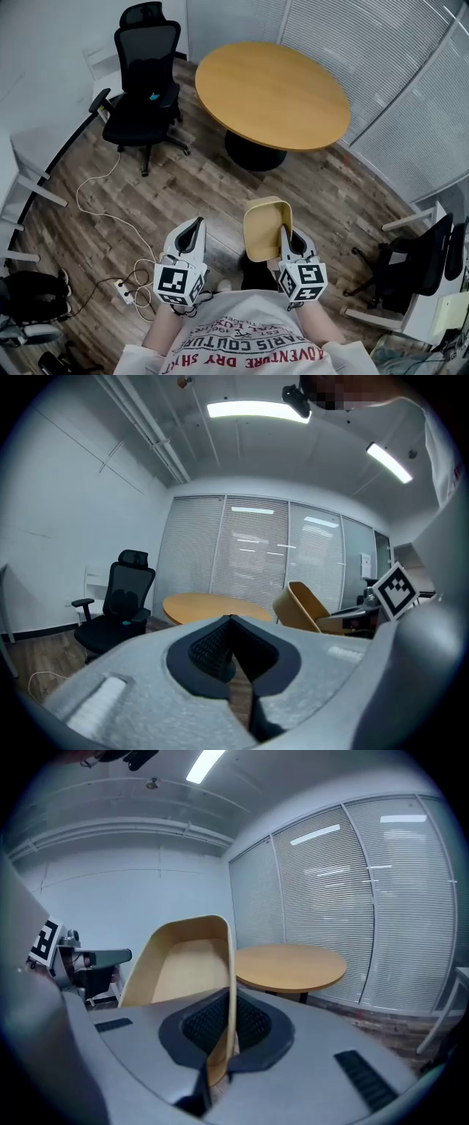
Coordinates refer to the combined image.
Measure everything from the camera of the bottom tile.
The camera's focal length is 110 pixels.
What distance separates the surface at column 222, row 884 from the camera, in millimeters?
Approximately 2299 millimeters.
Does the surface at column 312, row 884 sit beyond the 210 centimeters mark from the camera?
no
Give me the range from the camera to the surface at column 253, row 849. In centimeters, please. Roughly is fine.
161 centimeters, roughly.
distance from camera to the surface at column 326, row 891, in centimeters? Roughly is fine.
It's about 98 centimeters away.
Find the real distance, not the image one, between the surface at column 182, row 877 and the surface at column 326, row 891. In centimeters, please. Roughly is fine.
About 226 centimeters, straight-line.
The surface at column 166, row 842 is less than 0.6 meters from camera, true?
no
